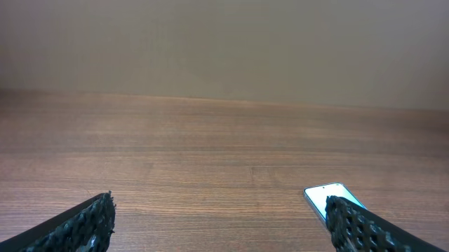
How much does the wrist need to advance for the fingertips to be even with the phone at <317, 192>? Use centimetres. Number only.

18.7

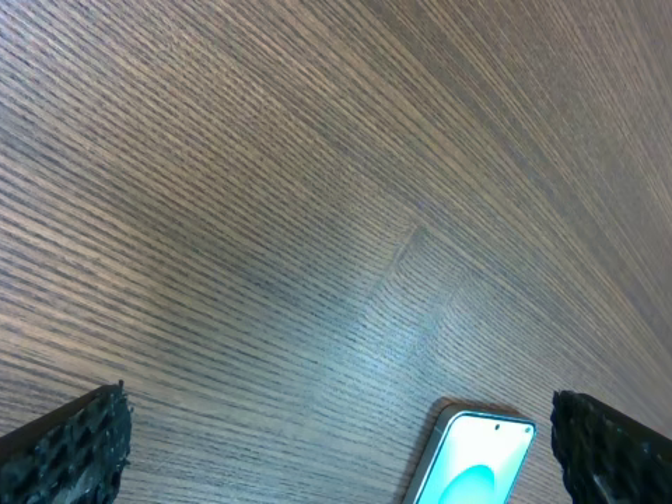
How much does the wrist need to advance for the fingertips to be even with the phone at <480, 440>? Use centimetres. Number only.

8.5

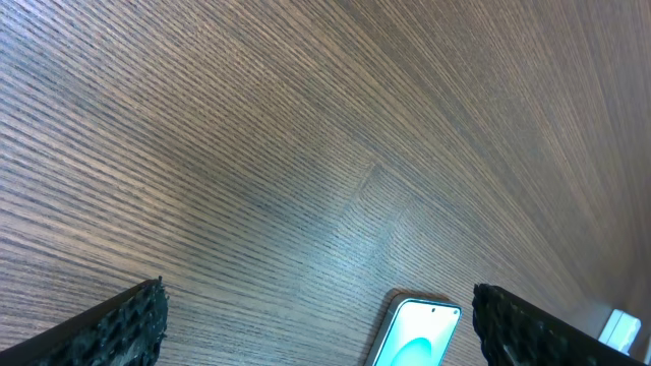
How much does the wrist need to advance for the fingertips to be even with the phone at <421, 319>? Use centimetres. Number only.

8.4

